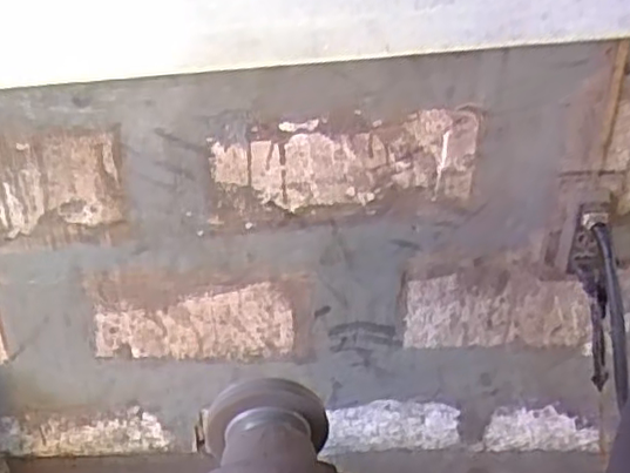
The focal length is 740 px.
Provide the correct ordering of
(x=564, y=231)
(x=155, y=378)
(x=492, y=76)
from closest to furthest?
(x=492, y=76) < (x=564, y=231) < (x=155, y=378)

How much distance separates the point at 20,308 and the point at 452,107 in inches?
24.00

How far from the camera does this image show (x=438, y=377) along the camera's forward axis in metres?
1.035

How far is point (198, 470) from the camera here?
3.573ft

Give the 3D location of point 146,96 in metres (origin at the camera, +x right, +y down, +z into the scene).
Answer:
(-0.188, -0.155, 0.808)

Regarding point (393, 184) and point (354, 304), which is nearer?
point (393, 184)

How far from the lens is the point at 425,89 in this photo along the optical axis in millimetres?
806

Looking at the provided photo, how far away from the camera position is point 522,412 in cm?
107.2

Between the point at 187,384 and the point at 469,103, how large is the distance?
536 millimetres

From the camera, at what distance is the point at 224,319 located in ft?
3.204

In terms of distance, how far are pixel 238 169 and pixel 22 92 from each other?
0.254 metres

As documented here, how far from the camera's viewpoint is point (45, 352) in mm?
1004

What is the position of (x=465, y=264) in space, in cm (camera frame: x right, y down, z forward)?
(18.5, 3.6, 93.6)

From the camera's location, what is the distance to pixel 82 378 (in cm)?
102.7

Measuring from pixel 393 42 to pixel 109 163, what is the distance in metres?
0.351

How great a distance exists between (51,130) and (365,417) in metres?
0.591

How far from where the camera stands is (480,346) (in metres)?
1.009

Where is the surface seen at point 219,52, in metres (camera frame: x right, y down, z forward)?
(-0.094, -0.181, 0.725)

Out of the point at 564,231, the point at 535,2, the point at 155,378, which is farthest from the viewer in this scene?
the point at 155,378

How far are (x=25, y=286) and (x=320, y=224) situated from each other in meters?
0.397

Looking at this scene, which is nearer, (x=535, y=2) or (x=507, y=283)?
(x=535, y=2)

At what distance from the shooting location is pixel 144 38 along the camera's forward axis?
2.387 feet
